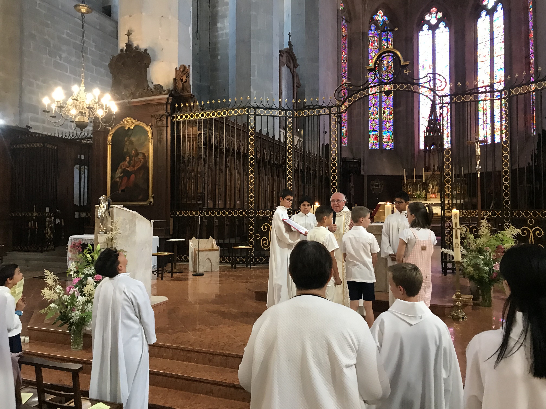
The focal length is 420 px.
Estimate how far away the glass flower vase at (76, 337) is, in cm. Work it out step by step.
Edge pixels: (77, 328), (77, 350)
Physical size: about 24.7 cm
Size in the image = 350 - 328 = 22 px
Distance = focal length * physical size / size in the image = 420 * 24.7 / 22 = 471.5 cm
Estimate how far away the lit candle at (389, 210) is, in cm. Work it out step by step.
Edge pixels: (387, 202), (387, 217)
Physical size: about 22.6 cm
Size in the image = 217 - 202 = 15 px
Distance = focal length * physical size / size in the image = 420 * 22.6 / 15 = 632.8 cm
